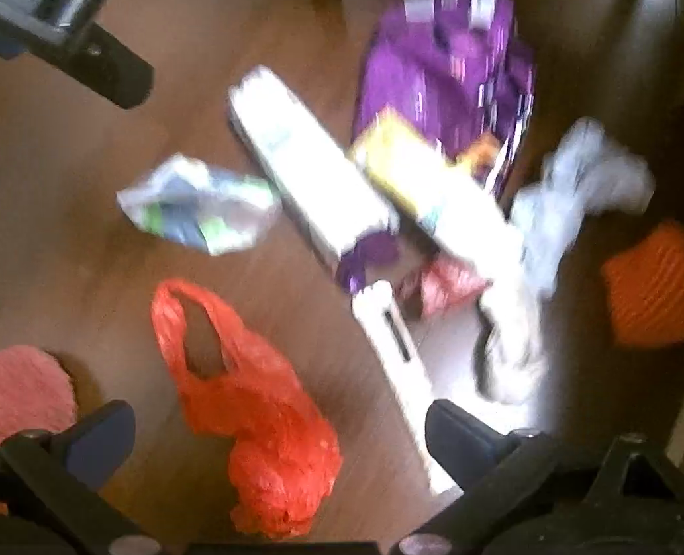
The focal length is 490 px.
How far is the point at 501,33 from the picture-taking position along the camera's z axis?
36.6cm

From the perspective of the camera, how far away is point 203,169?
1.311 ft

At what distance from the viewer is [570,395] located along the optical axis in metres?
0.34

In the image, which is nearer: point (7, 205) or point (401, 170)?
point (401, 170)

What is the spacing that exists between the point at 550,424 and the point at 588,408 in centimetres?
3.4

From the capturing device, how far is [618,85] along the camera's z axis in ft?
1.30

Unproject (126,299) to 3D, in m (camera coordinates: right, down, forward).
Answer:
(-0.184, 0.018, 0.392)

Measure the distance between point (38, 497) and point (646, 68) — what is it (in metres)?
0.56

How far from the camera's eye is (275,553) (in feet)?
0.18

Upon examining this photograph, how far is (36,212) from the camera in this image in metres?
0.43

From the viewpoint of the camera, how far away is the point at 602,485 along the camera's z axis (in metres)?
0.07

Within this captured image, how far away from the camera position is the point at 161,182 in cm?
38.1

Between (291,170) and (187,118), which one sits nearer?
(291,170)

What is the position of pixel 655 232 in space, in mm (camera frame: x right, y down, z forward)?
(264, -39, 349)

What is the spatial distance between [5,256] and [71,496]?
46.9 centimetres

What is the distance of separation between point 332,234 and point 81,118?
0.32 meters

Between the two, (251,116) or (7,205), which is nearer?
(251,116)

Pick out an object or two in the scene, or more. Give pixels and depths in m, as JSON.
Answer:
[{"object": "pink slipper", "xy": [12, 394], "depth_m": 0.326}]
